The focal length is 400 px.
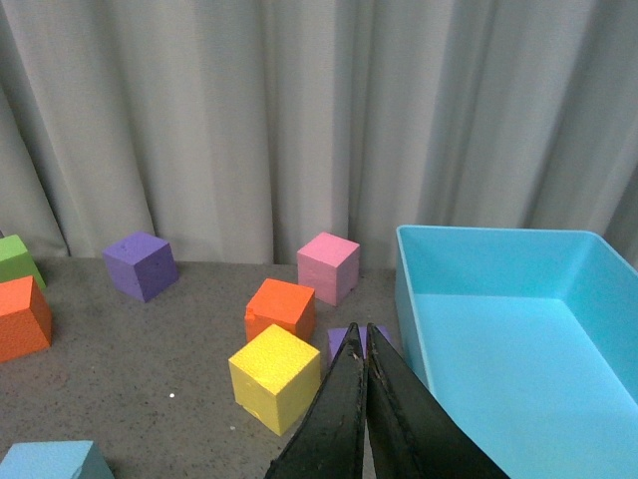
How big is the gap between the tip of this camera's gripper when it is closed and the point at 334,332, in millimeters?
287

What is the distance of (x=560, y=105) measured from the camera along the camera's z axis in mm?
456

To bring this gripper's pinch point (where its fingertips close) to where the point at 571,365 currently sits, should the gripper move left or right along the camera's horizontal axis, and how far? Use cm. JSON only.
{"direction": "right", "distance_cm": 26.5}

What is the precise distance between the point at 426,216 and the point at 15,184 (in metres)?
0.56

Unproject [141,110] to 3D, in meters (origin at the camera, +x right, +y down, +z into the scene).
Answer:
(-0.225, -0.169, 0.497)

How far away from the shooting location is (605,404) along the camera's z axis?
0.39 m

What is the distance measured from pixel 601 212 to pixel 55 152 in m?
0.71

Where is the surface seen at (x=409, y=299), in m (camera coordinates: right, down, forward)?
(0.085, 0.053, 0.377)

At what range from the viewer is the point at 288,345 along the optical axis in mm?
360

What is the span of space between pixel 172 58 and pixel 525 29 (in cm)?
40.2

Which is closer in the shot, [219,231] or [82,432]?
[82,432]

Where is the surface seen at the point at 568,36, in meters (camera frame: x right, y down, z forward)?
(0.265, -0.221, 0.417)

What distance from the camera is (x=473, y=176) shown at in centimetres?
56.8

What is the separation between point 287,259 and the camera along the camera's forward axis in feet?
2.04

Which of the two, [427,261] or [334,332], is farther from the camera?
[427,261]

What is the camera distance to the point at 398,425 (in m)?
0.07

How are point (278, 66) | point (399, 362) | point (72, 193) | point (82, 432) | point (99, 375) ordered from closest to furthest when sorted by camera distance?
point (399, 362) → point (82, 432) → point (99, 375) → point (278, 66) → point (72, 193)

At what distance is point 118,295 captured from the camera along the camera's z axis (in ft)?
1.72

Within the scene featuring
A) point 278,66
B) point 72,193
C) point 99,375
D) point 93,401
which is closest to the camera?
point 93,401

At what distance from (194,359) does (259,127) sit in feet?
0.94

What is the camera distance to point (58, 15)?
1.323ft

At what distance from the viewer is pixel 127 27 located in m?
0.45

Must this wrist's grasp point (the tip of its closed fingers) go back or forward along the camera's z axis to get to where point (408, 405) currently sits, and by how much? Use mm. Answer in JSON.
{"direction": "back", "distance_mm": 29}

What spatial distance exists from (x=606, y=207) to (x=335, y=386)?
0.60 metres

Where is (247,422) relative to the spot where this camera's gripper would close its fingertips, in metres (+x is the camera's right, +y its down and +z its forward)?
(-0.074, 0.143, 0.266)

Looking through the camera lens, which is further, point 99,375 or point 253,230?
point 253,230

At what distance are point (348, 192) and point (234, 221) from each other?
0.530 feet
